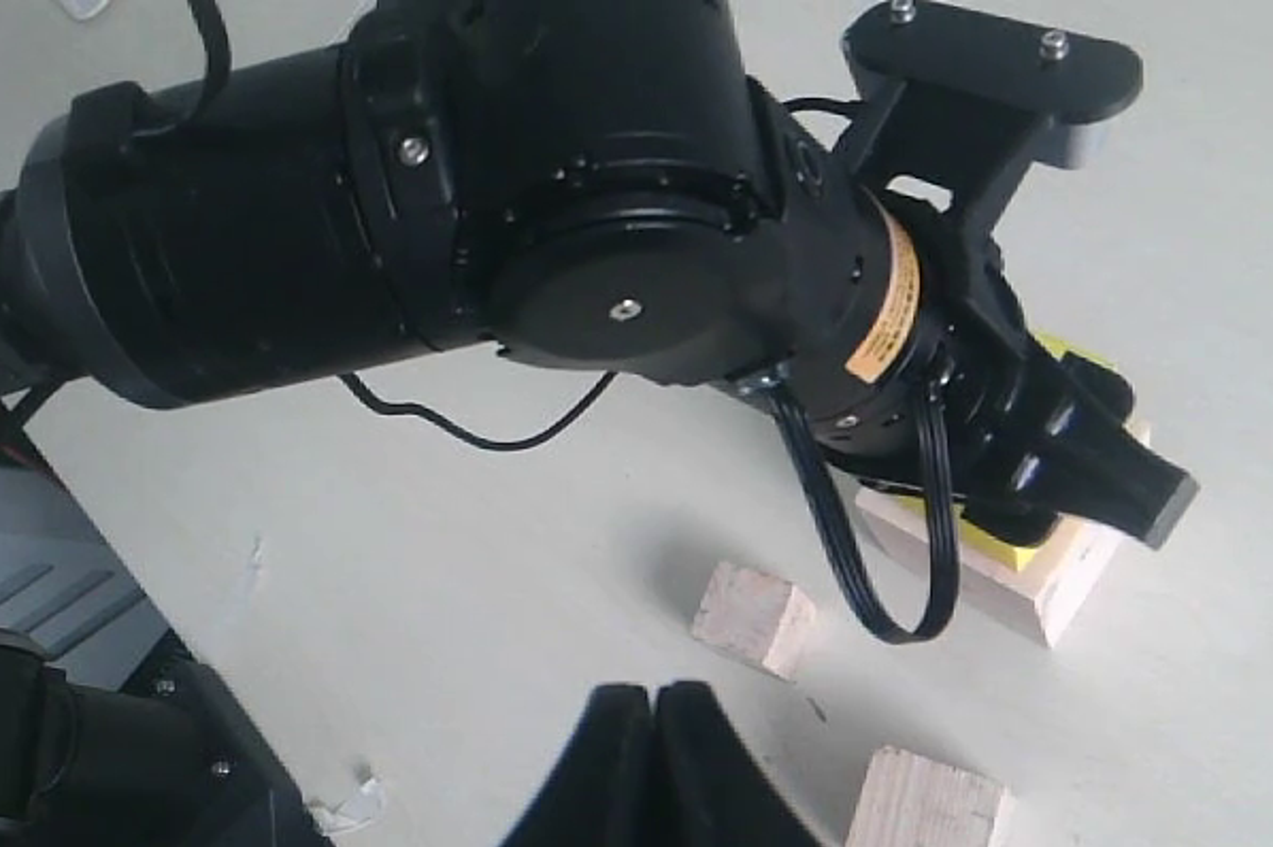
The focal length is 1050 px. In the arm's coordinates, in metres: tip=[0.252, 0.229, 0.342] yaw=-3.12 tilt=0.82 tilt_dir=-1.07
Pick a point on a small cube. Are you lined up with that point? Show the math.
Small cube: pixel (929, 828)
Spot straight below the gripper: (1010, 834)
Offset right in the picture ≈ -0.027 m
Offset up in the picture ≈ 0.001 m
Picture right, in the arm's axes = (cos(yaw), sin(yaw)) = (cos(-3.12), sin(-3.12)) = (-1.000, -0.022)
Picture up, in the arm's axes = (-sin(yaw), cos(yaw)) = (0.022, -1.000)
Move = offset right × picture right + offset up × picture up = -0.027 × (-1.000, -0.022) + 0.001 × (0.022, -1.000) = (0.027, 0.000) m
Goal = tip + move = (0.252, 0.229) + (0.027, 0.000) = (0.279, 0.229) m
Distance to move = √(0.027² + 0.000²) = 0.027 m
Lined up (within 0.02 m)? 0.027 ≥ 0.02, so no
